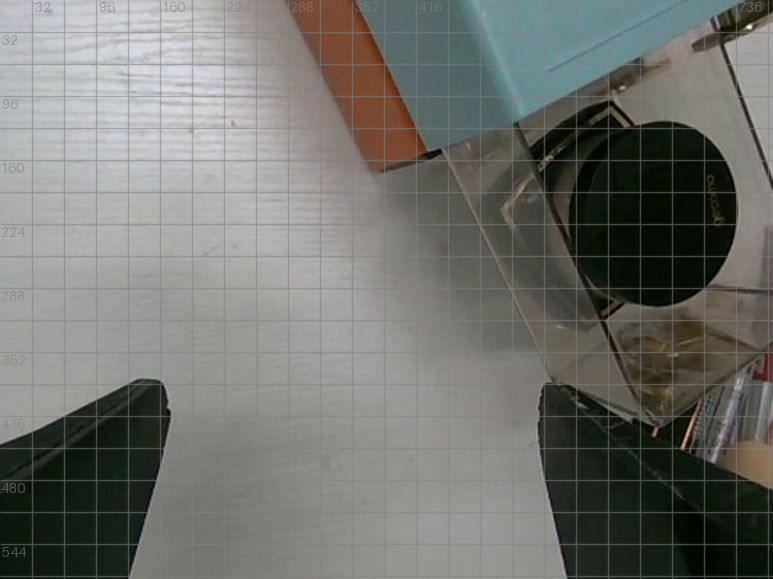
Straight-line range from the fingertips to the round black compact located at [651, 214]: 0.135 m.
